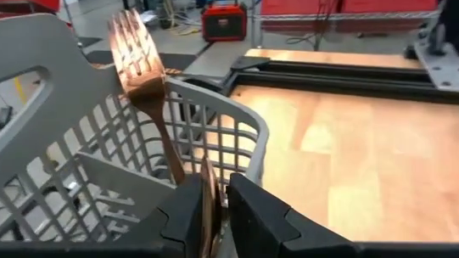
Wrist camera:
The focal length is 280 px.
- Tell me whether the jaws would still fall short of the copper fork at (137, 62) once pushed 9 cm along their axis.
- nope
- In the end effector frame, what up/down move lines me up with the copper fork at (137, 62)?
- Moving 4.3 cm up aligns it.
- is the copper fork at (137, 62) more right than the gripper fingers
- nope
